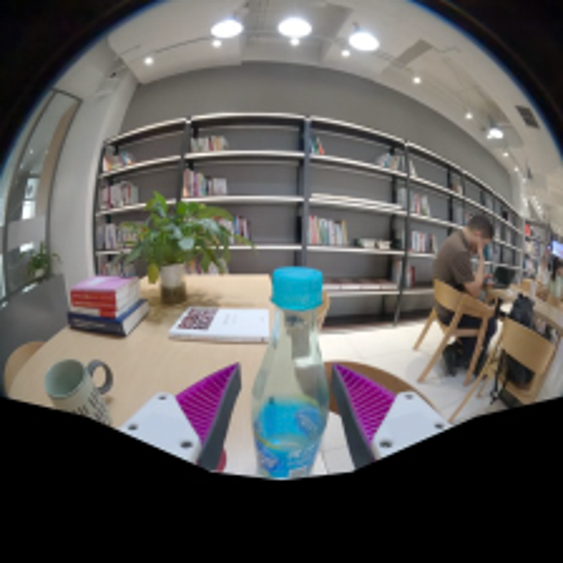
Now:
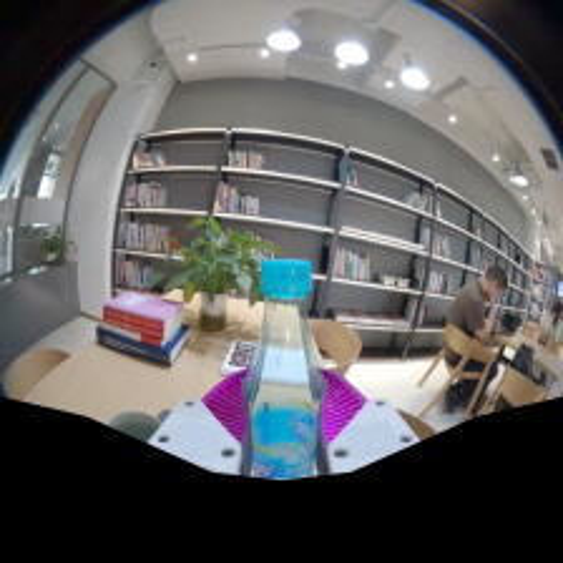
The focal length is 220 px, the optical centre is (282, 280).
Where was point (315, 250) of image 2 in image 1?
[288, 221]
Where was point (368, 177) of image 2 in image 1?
[334, 144]
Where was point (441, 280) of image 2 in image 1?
[424, 239]
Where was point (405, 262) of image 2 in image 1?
[384, 224]
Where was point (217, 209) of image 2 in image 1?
[185, 195]
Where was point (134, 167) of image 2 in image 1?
[104, 170]
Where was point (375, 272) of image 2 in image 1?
[353, 237]
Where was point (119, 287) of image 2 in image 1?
hidden
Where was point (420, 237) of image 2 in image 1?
[397, 197]
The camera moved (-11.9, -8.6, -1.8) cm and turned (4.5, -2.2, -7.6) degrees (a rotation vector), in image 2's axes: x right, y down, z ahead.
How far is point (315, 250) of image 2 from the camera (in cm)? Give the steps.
In image 1: (288, 221)
Lens distortion: small
With the camera's turn undone = (288, 221) rotated by (-4.5, 2.2, 7.6) degrees = (303, 241)
Shift in x = 303 − 315 = -12 px
Pixels from centre = 303 − 282 = 21 px
Depth = (focal length × move right − pixels from centre × move ahead) ÷ shift = (220 × (-11.9) − 21 × (-1.8)) ÷ (-12) = (-2618 − (-37.8)) ÷ (-12) = -2580.2 ÷ (-12) = 215.0 cm
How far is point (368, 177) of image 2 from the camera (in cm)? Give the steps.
In image 1: (334, 144)
Lens distortion: too large to triangulate
Estimated depth ≈ 201.8 cm
